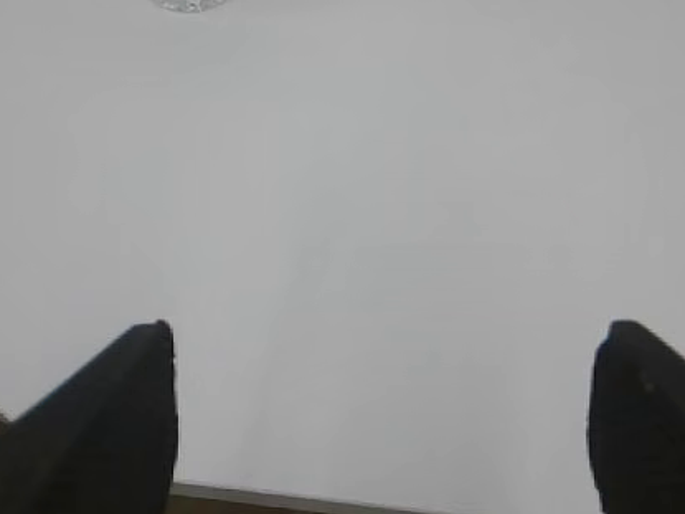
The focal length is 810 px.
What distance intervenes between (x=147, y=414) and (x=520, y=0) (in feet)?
1.549

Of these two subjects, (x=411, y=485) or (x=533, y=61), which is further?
(x=533, y=61)

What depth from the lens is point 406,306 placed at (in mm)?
387

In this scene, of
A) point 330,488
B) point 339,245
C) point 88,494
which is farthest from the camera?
point 339,245

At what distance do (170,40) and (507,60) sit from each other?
0.205 metres

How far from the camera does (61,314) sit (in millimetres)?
379

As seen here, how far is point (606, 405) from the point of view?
11.4 cm

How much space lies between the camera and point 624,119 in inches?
18.11

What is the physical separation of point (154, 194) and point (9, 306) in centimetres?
8.6

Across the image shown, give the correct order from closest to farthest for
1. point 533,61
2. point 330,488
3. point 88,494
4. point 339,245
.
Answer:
point 88,494 → point 330,488 → point 339,245 → point 533,61

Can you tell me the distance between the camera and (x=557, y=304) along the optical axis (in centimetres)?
39.0

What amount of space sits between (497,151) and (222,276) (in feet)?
0.547

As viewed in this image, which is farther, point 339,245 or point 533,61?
point 533,61

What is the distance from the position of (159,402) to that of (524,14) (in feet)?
1.502

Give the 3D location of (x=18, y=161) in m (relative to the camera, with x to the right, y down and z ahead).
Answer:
(-0.166, -0.050, 0.427)

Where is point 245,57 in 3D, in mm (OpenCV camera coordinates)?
(-58, -119, 480)

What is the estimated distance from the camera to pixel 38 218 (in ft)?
1.338

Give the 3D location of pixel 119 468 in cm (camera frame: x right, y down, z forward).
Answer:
(-2.6, 2.4, 10.0)

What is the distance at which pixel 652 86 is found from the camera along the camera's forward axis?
0.477 metres

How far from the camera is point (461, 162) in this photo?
0.438 meters

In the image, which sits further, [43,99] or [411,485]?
[43,99]

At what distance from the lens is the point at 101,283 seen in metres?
0.389

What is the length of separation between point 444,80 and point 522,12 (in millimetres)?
85
